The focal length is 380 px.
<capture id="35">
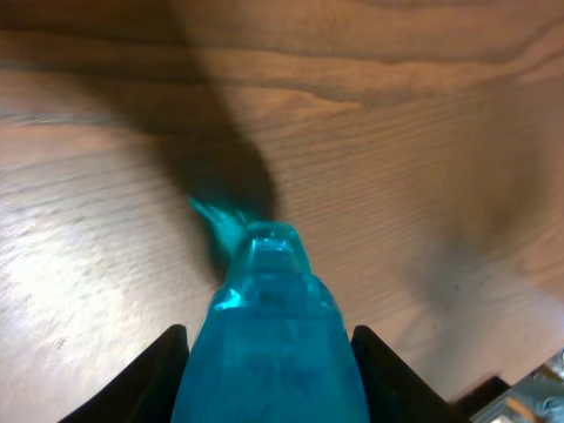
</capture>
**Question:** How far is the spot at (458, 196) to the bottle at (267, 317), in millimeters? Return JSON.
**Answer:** {"value_mm": 255}

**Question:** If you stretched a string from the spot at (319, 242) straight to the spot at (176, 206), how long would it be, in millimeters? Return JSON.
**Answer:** {"value_mm": 94}

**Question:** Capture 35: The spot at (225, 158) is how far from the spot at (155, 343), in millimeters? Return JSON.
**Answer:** {"value_mm": 107}

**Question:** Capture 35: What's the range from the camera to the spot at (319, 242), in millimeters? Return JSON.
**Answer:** {"value_mm": 229}

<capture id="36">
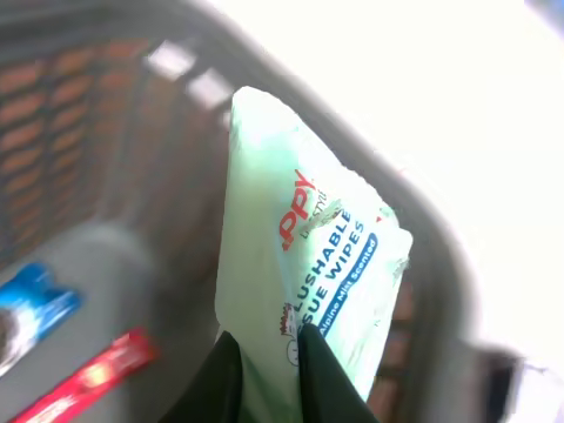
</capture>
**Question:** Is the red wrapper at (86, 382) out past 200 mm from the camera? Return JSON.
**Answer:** {"value": true}

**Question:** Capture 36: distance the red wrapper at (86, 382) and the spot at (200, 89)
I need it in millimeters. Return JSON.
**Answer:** {"value_mm": 252}

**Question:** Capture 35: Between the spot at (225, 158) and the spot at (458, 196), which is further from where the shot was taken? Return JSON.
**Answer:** {"value": "spot at (458, 196)"}

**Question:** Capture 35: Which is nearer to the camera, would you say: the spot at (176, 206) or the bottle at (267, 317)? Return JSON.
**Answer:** {"value": "bottle at (267, 317)"}

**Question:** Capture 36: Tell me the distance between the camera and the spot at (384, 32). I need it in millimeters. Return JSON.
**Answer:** {"value_mm": 469}

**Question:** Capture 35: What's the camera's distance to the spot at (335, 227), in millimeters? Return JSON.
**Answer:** {"value_mm": 232}

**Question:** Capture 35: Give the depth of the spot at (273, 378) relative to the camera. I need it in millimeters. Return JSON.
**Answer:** {"value_mm": 71}

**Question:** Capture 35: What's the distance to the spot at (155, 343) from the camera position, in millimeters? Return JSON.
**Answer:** {"value_mm": 81}

